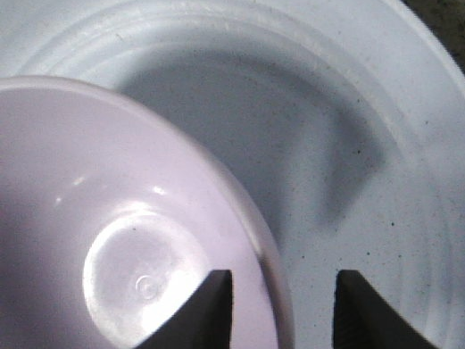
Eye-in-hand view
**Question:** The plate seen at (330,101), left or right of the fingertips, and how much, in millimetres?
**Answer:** Roughly 14 mm to the right for the plate seen at (330,101).

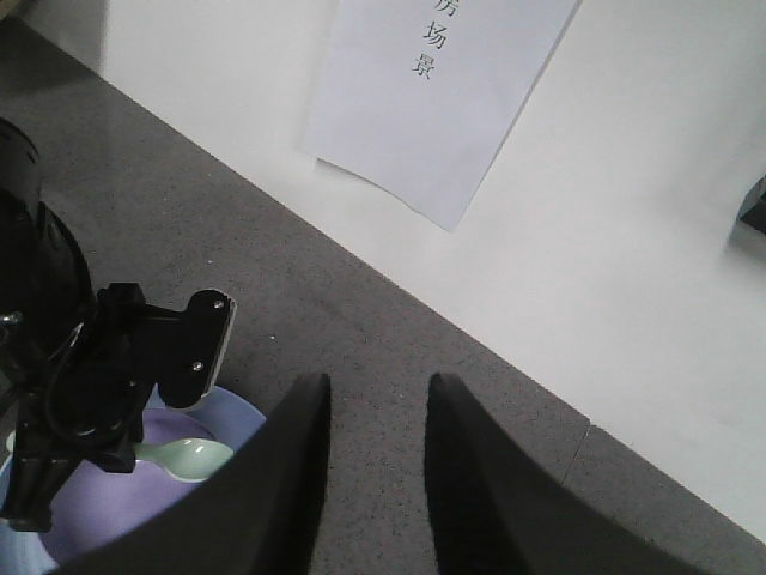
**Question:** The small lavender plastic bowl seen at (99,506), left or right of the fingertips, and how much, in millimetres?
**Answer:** Roughly 212 mm to the left for the small lavender plastic bowl seen at (99,506).

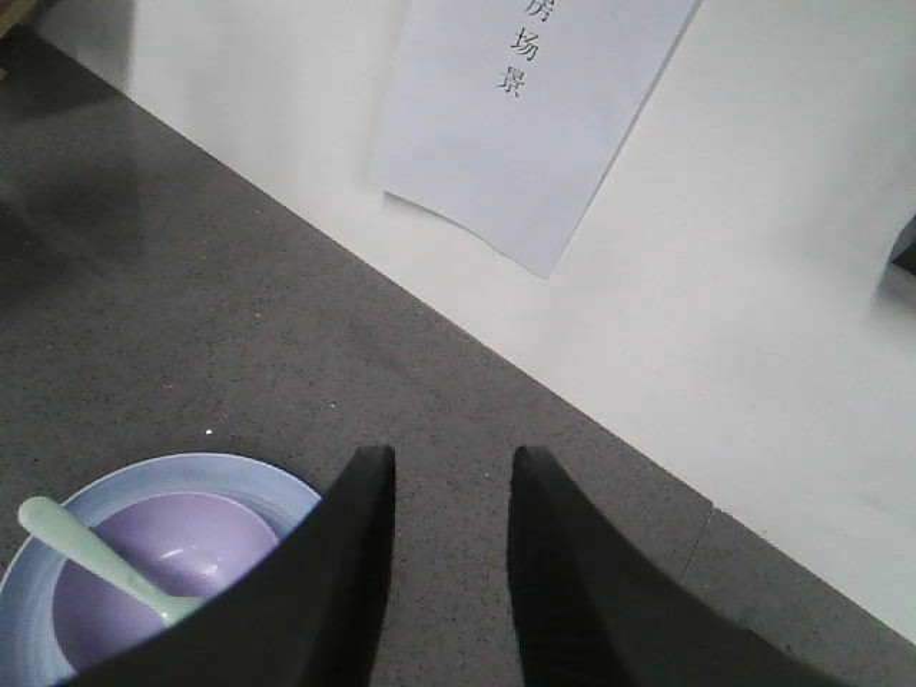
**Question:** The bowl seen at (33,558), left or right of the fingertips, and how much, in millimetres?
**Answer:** Roughly 263 mm to the left for the bowl seen at (33,558).

